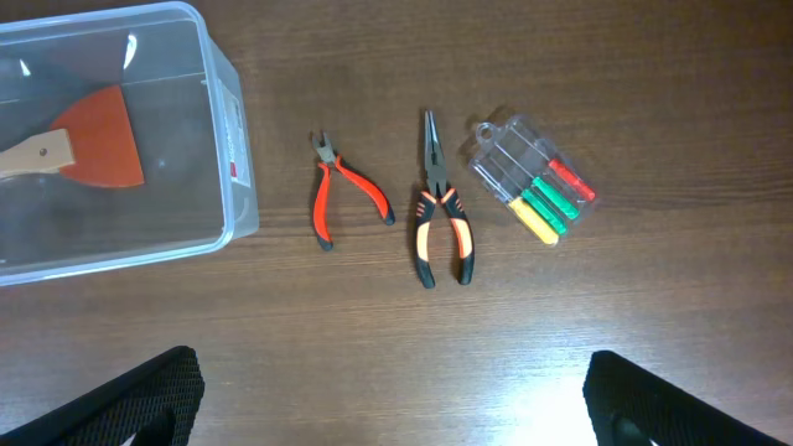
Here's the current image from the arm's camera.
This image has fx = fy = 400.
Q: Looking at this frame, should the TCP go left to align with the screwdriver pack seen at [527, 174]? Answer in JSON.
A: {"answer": false}
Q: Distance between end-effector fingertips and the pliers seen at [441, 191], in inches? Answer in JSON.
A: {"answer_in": 11.8}
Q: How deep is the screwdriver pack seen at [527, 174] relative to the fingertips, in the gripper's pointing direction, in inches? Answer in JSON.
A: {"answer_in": 11.9}
